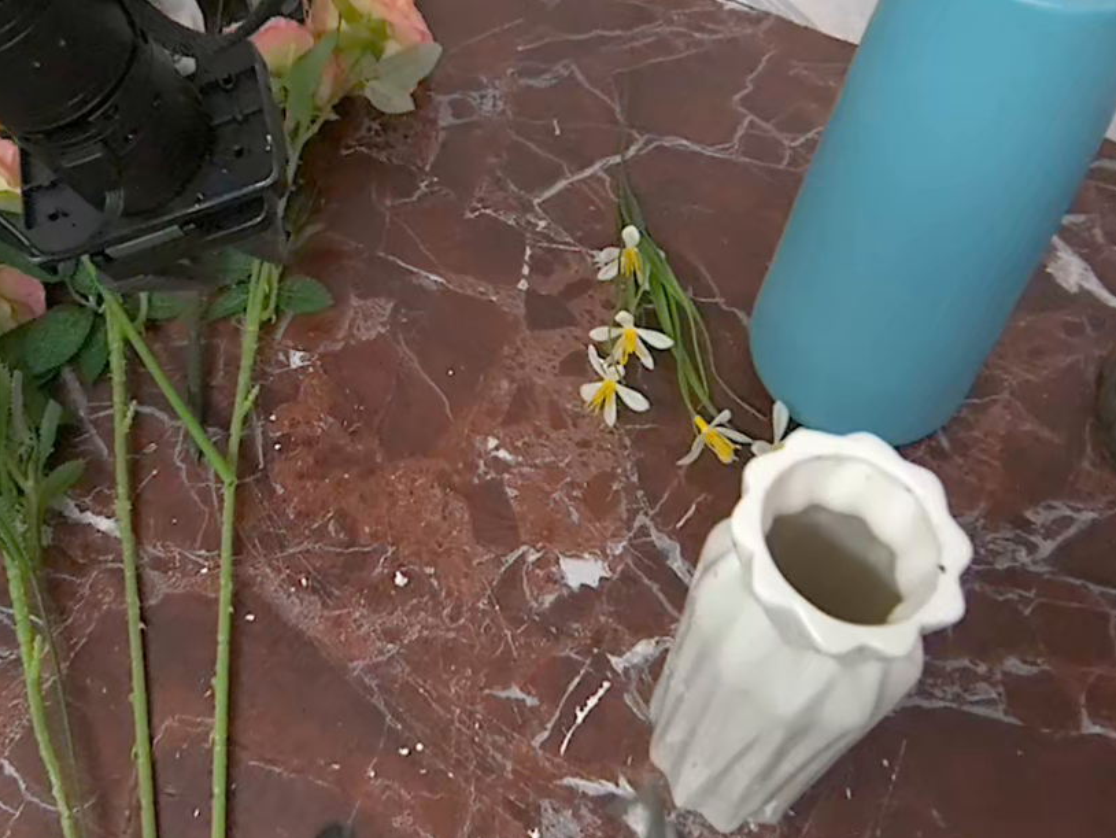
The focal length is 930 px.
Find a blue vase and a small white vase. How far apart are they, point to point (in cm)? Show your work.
Blue vase: at (993, 69), depth ≈ 27.2 cm
Small white vase: at (801, 646), depth ≈ 21.3 cm
Offset across the image ≈ 15.9 cm
Depth offset = 27.2 - 21.3 = 5.9 cm
Total distance = √(offset across the image² + depth offset²) = √(15.9² + 5.9²) = 17.0 cm
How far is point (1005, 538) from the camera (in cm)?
39.7
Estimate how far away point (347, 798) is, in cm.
35.2
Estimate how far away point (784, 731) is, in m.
0.234
